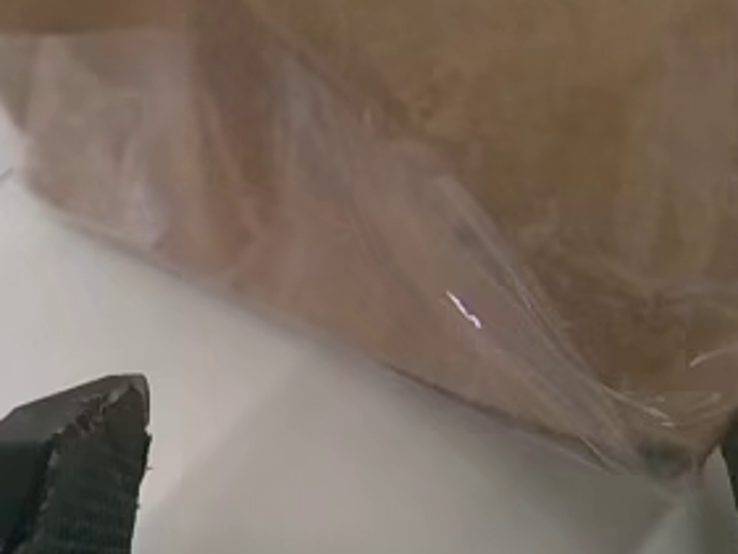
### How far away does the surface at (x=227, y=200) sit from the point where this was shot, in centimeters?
12.4 cm

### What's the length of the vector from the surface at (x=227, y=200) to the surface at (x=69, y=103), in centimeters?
2.7 cm

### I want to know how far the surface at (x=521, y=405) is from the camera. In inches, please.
4.0 in

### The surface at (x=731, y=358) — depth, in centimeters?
9.0 cm

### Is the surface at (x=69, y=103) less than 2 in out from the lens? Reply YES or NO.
NO

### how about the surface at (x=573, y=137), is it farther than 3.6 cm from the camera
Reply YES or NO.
YES

